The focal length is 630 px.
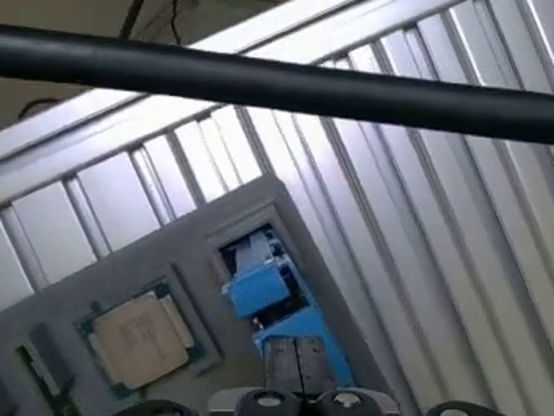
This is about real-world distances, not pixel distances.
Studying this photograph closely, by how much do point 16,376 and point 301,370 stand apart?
248mm

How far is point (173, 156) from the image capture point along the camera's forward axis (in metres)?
0.335

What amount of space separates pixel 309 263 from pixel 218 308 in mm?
54

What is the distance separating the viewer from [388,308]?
345 millimetres

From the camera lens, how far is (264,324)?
0.603ft

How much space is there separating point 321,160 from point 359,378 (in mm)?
117

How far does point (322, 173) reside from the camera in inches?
13.30

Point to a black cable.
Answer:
(216, 72)

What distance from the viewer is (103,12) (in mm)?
1172

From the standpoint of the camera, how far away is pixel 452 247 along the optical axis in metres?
0.343

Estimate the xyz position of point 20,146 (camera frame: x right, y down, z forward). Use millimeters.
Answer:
(-137, -33, 329)

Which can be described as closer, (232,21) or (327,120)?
(327,120)

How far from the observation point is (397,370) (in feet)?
1.143

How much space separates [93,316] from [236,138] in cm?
11.9

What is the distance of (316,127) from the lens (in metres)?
0.336

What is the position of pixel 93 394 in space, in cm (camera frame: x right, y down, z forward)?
(-9.8, 9.9, 33.2)

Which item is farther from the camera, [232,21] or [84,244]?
[232,21]
